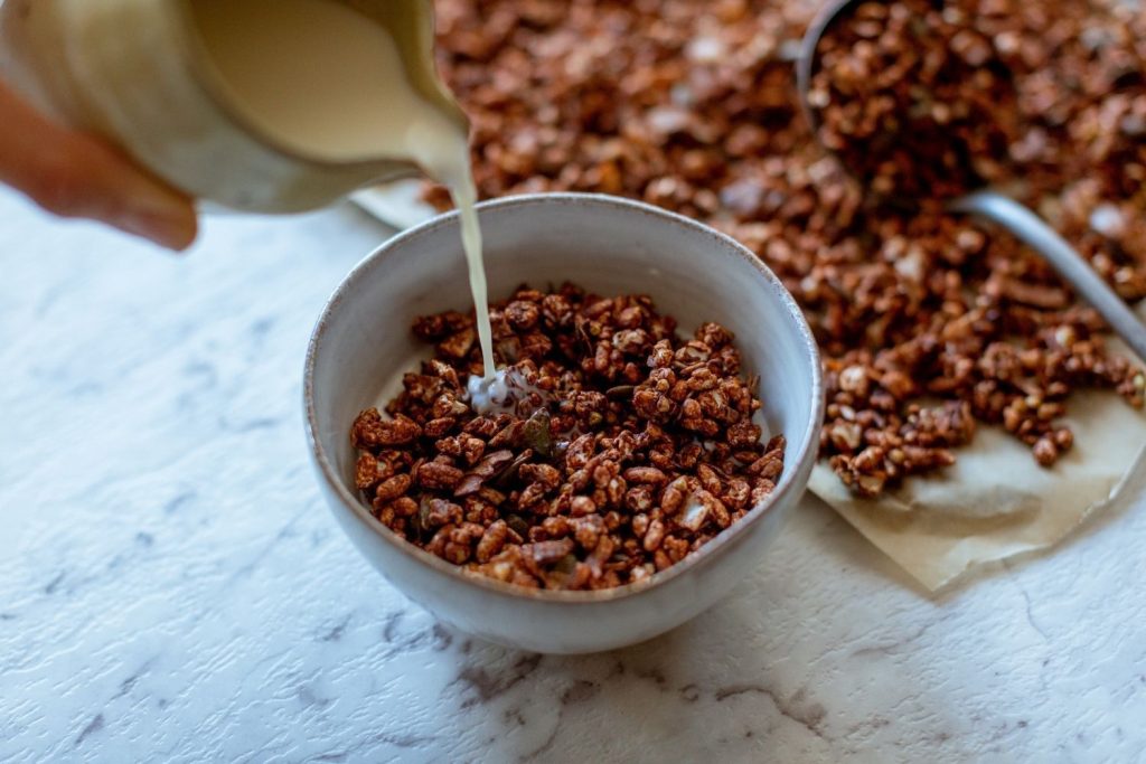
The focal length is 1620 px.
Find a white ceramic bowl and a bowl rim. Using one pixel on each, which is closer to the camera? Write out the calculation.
White ceramic bowl: pixel (598, 267), depth ~ 46.0 cm
Bowl rim: pixel (564, 595), depth ~ 36.7 cm
Compare the depths: 36.7 < 46.0
Answer: bowl rim
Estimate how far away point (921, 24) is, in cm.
54.5
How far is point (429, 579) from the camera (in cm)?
37.3
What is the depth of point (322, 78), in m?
0.407
